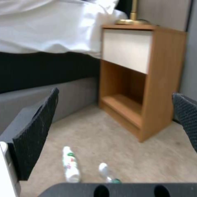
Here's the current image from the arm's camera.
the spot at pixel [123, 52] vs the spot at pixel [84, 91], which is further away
The spot at pixel [84, 91]

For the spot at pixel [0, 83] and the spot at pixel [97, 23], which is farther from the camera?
The spot at pixel [97, 23]

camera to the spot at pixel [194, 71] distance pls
About 757 mm

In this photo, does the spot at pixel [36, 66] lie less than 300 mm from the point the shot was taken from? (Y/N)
N

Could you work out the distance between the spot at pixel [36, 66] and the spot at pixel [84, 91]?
About 351 mm

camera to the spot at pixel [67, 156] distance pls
About 525 mm

